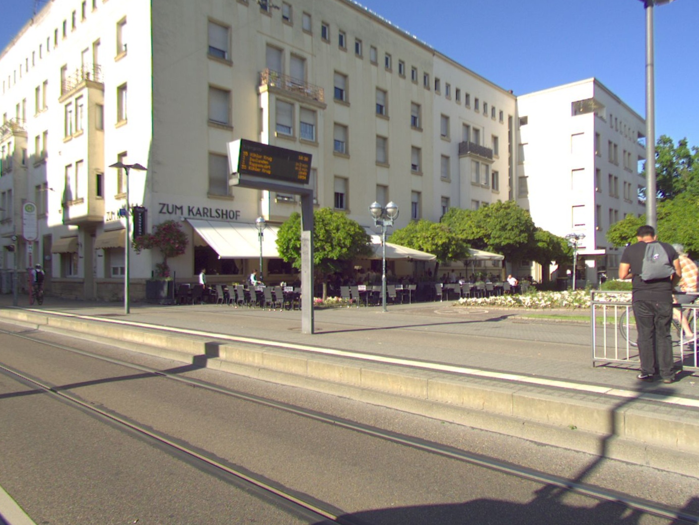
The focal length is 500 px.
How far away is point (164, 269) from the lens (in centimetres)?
2348

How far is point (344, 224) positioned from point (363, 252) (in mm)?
1756

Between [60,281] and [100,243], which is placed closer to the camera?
[100,243]

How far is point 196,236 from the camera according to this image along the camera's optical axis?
24709 millimetres

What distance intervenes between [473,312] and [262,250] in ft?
37.5

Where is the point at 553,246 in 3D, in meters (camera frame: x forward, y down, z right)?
(34.11, -1.11, 14.21)

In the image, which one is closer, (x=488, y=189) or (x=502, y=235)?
(x=502, y=235)

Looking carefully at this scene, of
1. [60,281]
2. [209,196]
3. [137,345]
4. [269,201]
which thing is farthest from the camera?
[60,281]

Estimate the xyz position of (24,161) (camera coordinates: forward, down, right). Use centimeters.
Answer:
(3718, -693, -2283)

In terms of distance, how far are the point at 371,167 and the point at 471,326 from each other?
22798 mm

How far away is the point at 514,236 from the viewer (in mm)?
32208

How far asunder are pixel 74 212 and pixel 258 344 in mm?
23778

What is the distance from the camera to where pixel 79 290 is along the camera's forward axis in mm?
29658

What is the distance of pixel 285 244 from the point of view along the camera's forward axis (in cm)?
2156

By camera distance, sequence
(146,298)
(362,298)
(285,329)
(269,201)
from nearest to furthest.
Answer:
(285,329) → (362,298) → (146,298) → (269,201)

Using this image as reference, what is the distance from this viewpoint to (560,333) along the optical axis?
10.9 metres

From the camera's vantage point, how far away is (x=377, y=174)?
34.5 meters

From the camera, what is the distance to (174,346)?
9.30 metres

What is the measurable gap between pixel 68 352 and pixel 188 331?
227cm

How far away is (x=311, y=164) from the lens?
1001cm

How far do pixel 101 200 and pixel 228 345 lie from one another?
73.6 feet

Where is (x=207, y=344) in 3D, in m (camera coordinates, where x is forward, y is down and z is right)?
(8.54, 1.32, -2.35)

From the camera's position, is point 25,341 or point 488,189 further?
point 488,189
